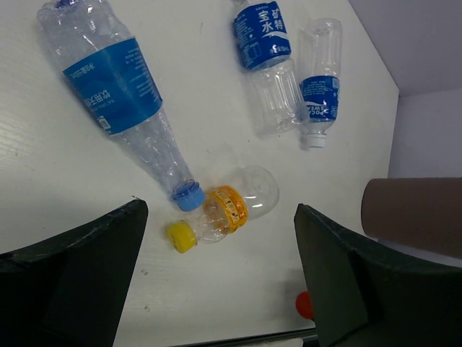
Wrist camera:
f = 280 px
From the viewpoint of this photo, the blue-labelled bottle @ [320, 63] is 46 cm away.
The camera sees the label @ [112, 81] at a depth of 23 cm.
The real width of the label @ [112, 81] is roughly 6 cm.
